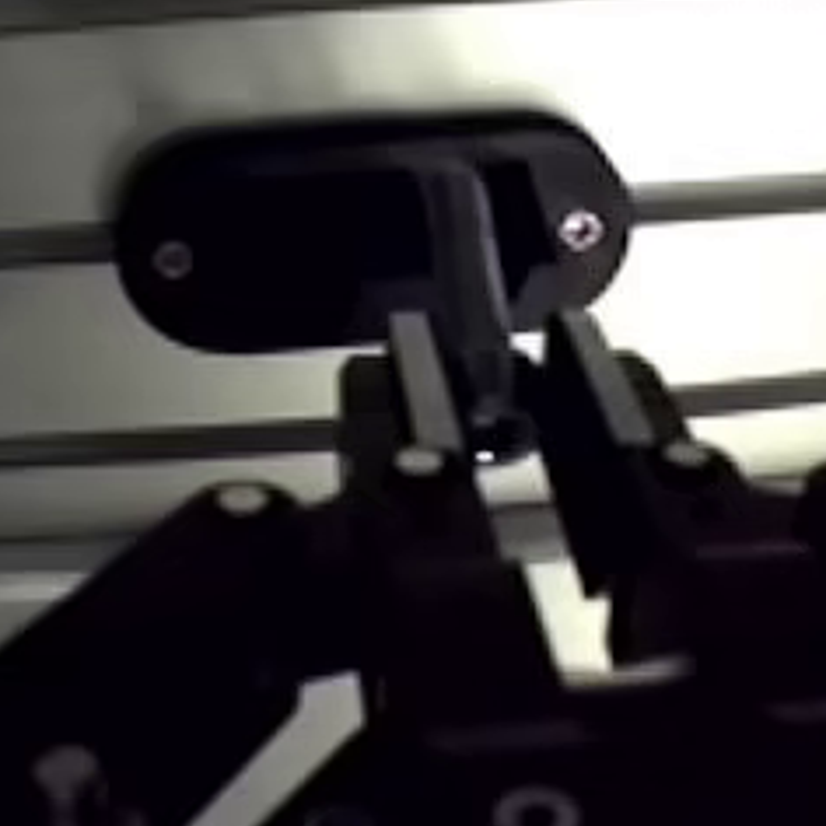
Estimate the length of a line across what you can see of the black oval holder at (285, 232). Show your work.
Physical size ≈ 9.0 cm
Edge pixels: (152, 148), (571, 307)
Apparent size = √((571 − 152)² + (307 − 148)²) = 448 px
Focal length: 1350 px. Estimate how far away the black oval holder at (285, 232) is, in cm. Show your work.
Depth = focal length × physical size / apparent size = 1350 × 9.0 / 448 = 27.1 cm
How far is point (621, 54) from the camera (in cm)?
26.1
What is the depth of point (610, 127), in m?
0.268
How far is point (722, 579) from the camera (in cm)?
10.9
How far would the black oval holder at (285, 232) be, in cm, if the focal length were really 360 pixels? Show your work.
Depth = focal length × physical size / apparent size = 360 × 9.0 / 448 = 7.2 cm
